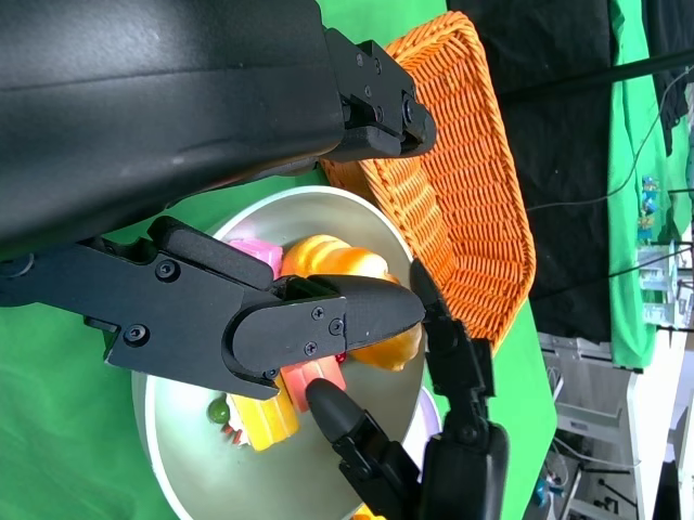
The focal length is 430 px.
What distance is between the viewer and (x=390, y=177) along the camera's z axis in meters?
0.407

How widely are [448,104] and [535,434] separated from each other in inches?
22.14

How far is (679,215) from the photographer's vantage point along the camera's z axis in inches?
46.25

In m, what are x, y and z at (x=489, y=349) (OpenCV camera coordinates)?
(0.076, 0.050, 0.240)

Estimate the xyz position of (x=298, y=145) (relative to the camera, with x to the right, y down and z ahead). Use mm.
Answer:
(-11, -22, 80)

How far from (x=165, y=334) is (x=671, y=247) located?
100.1 cm

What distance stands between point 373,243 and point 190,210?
12.6 cm

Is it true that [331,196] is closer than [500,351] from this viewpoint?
Yes

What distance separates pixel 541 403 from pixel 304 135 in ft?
2.476

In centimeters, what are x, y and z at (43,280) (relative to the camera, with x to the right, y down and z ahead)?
(-5.2, 0.3, 7.0)

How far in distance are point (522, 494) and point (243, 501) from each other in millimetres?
572

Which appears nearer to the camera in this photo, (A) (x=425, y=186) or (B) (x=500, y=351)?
(A) (x=425, y=186)

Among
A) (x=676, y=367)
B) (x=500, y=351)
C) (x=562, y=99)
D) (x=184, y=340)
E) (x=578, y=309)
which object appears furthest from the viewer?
(x=676, y=367)

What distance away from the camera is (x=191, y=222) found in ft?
0.933

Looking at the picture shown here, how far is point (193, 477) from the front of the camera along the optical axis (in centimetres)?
24.7

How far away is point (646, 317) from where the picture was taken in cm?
92.5

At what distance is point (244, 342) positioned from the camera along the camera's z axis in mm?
94

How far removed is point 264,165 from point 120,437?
0.255 m

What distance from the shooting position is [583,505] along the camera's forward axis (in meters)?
2.686

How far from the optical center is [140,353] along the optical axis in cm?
8.2

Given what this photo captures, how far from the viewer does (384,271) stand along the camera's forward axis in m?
0.277

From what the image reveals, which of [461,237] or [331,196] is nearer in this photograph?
[331,196]

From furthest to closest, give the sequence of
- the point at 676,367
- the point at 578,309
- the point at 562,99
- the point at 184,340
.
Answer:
the point at 676,367
the point at 578,309
the point at 562,99
the point at 184,340
